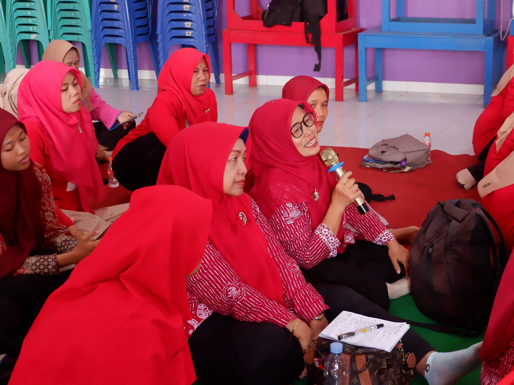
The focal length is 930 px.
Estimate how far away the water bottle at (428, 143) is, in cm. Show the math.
Edge pixels: (428, 132), (428, 160)
Real span parallel to the image plane ~ 15.8 cm
Span in pixels = 160 - 132 = 28 px
Distance from the camera = focal length * real span / span in pixels = 930 * 15.8 / 28 = 524.8 cm
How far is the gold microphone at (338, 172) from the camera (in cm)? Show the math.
Edge pixels: (322, 150), (369, 210)
Real span parallel to the image plane ~ 26.1 cm
Span in pixels = sqrt((369 - 322)**2 + (210 - 150)**2) = 76 px
Distance from the camera = focal length * real span / span in pixels = 930 * 26.1 / 76 = 319.4 cm
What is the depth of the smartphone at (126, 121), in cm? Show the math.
Edge pixels: (109, 129), (143, 113)
Real span parallel to the image plane ~ 19.8 cm
Span in pixels = sqrt((143 - 109)**2 + (129 - 113)**2) = 38 px
Distance from the camera = focal length * real span / span in pixels = 930 * 19.8 / 38 = 484.6 cm
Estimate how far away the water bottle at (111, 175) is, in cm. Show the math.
Edge pixels: (109, 156), (117, 187)
Real span parallel to the image plane ~ 16.2 cm
Span in pixels = sqrt((117 - 109)**2 + (187 - 156)**2) = 32 px
Distance from the camera = focal length * real span / span in pixels = 930 * 16.2 / 32 = 470.8 cm
